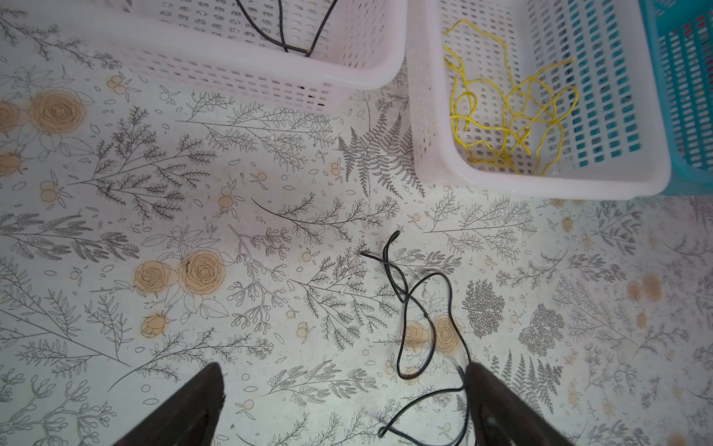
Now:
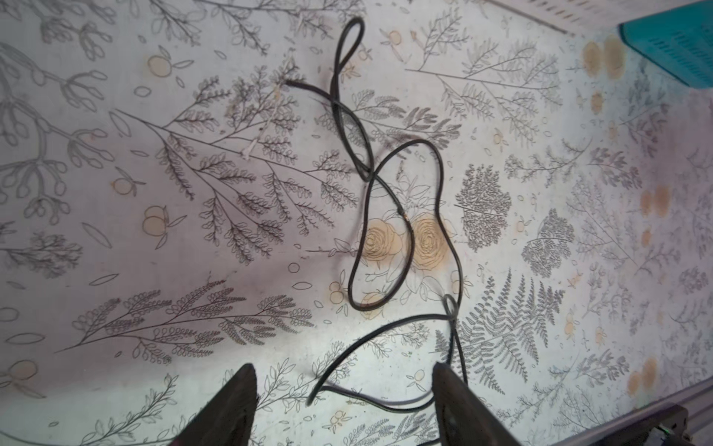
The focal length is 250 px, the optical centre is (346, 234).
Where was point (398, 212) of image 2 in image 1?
[424, 315]
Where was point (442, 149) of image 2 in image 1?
[450, 274]
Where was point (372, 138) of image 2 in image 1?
[406, 274]
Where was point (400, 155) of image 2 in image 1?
[424, 282]
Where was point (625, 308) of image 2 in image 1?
[631, 383]
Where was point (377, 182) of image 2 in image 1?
[410, 299]
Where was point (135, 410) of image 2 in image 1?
[289, 431]
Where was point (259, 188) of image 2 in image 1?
[348, 309]
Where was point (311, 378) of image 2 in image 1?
[376, 422]
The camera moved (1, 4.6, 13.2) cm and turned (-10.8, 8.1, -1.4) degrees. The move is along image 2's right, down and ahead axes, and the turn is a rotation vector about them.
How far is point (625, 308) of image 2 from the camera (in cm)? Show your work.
Same point in image 1: (631, 383)
Lens distortion: small, but non-square pixels can throw off triangulation
Depth by eye ≈ 28.5 cm
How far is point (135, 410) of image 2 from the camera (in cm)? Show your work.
Same point in image 1: (289, 431)
Lens distortion: small, but non-square pixels can throw off triangulation
Depth by eye ≈ 11.9 cm
